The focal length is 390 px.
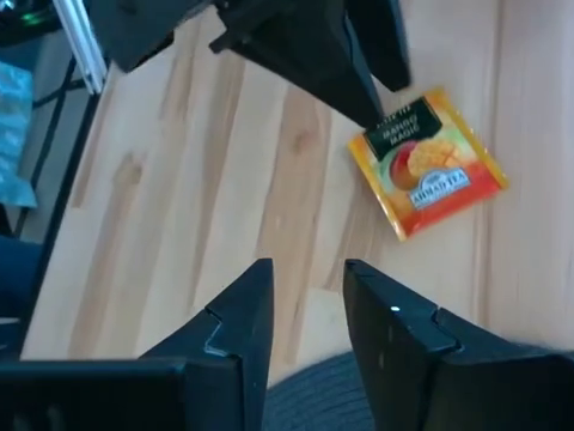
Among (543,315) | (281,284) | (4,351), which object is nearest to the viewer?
(543,315)

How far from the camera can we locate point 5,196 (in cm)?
181.8

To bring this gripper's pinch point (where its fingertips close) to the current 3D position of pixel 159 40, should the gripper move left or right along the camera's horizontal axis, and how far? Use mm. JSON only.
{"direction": "left", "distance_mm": 43}

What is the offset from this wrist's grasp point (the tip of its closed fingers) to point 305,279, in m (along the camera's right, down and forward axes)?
(0.004, 0.022, 0.138)

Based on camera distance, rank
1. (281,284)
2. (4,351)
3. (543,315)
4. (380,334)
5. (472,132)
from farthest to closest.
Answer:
(4,351) → (281,284) → (472,132) → (543,315) → (380,334)

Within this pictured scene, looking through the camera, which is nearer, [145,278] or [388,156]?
[388,156]

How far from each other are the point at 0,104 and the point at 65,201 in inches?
84.20

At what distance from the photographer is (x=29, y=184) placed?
1.970 metres

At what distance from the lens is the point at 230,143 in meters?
0.309

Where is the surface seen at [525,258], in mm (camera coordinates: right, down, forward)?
(120, 21, 198)

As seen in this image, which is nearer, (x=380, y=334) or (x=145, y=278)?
(x=380, y=334)

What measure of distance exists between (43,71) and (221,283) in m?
2.565

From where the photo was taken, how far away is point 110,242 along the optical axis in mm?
338

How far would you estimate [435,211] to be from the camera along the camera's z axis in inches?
8.70

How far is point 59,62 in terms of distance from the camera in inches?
86.29

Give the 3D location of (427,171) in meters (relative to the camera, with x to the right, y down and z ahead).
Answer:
(0.081, -0.025, 0.228)

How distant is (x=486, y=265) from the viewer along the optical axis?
20.5 centimetres

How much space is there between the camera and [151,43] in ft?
0.358

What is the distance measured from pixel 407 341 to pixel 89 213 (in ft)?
1.186

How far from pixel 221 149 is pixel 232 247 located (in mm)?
83

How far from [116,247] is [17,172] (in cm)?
214.3

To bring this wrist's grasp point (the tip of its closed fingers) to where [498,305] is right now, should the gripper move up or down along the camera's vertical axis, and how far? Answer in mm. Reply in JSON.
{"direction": "down", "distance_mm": 27}

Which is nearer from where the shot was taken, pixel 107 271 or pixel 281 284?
pixel 281 284

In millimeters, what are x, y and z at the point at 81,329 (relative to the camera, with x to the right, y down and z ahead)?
(-173, 96, 323)

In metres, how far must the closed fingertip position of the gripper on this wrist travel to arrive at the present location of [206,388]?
0.074

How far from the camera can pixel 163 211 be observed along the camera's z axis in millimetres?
320

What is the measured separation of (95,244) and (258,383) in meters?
0.318
